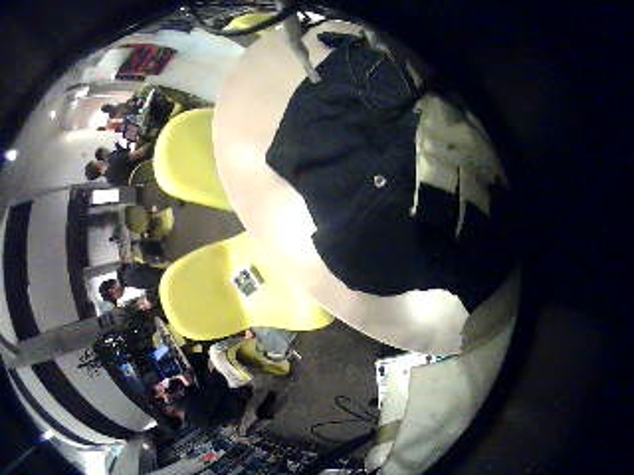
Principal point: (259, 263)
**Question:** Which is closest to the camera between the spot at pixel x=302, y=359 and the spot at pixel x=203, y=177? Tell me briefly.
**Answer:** The nearer one is the spot at pixel x=203, y=177.

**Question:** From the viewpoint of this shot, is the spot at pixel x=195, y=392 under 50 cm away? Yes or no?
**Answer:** No.

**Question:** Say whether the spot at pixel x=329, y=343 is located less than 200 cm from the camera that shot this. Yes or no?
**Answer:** Yes.

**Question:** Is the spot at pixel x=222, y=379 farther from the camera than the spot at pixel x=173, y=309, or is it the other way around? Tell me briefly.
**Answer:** The spot at pixel x=222, y=379 is further.

